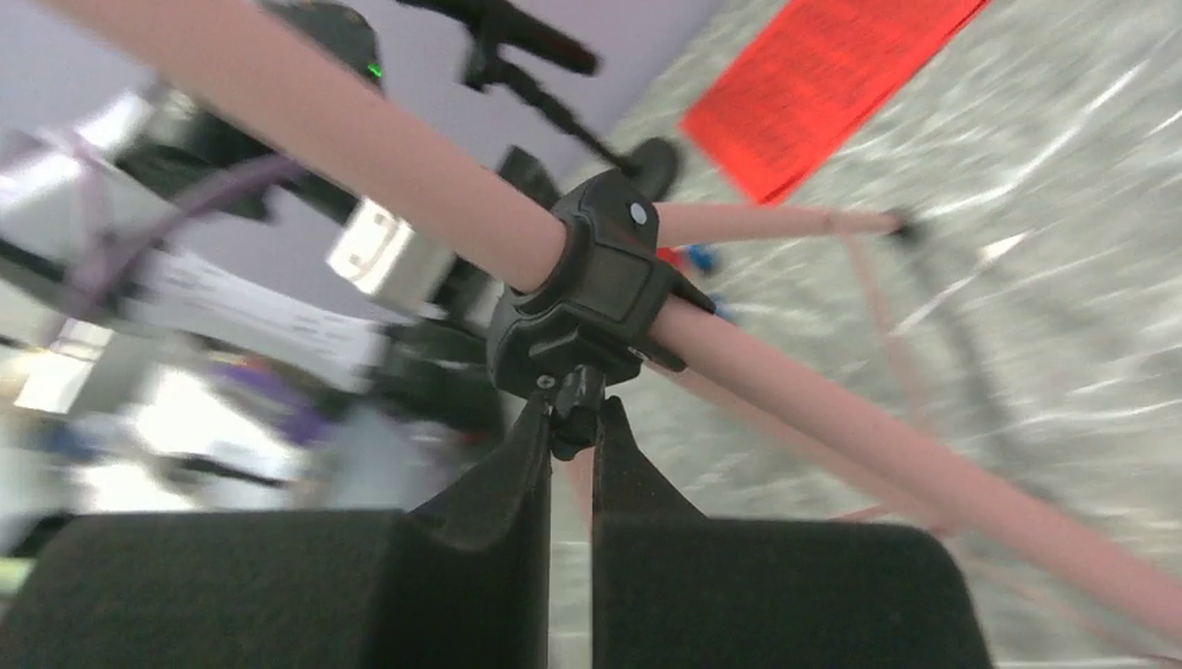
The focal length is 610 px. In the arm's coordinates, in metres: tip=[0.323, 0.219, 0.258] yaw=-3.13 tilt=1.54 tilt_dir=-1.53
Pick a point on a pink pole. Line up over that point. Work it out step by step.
Pink pole: pixel (219, 48)
Where the gripper would land: (578, 407)
Offset right in the picture ≈ 0.012 m (measured parallel to the ground, though from here the point appears left of the landing spot)
Offset up in the picture ≈ 0.019 m
Picture right, in the arm's axes = (cos(yaw), sin(yaw)) = (cos(-3.13), sin(-3.13)) = (-1.000, -0.012)
Picture up, in the arm's axes = (-sin(yaw), cos(yaw)) = (0.012, -1.000)
Move = offset right · picture right + offset up · picture up = 0.012 · (-1.000, -0.012) + 0.019 · (0.012, -1.000) = (-0.012, -0.019) m
Goal = tip + move = (0.323, 0.219) + (-0.012, -0.019) = (0.311, 0.200) m
Distance to move = √((-0.012)² + (-0.019)²) = 0.022 m
Lined up already (within 0.02 m)? 0.022 ≥ 0.02, so no
